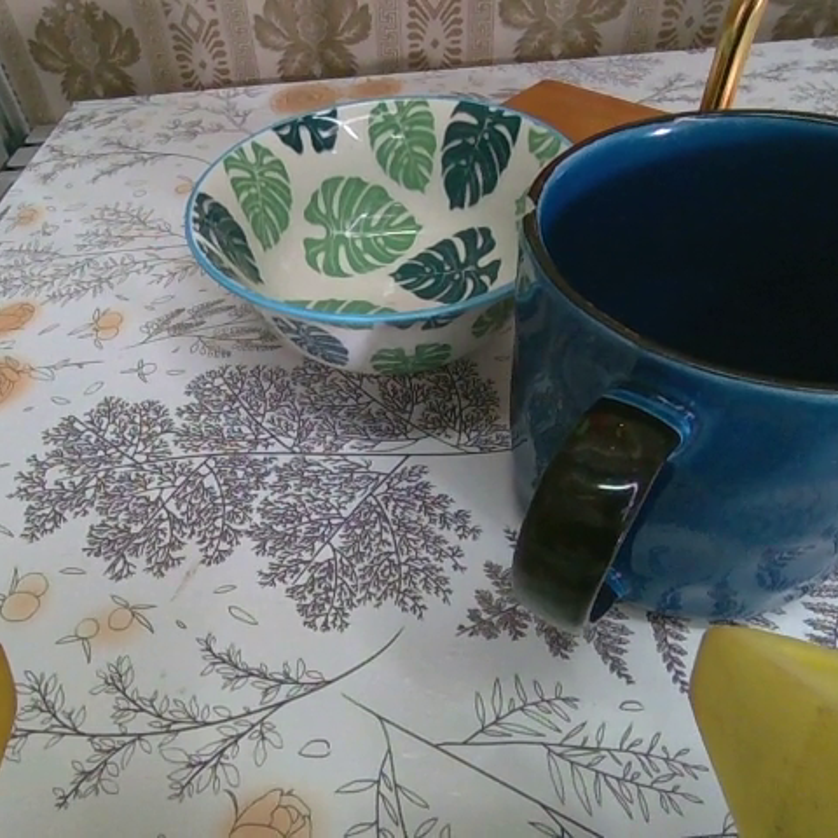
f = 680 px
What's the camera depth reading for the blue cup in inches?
4

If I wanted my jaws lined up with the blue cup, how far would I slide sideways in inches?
right by 2

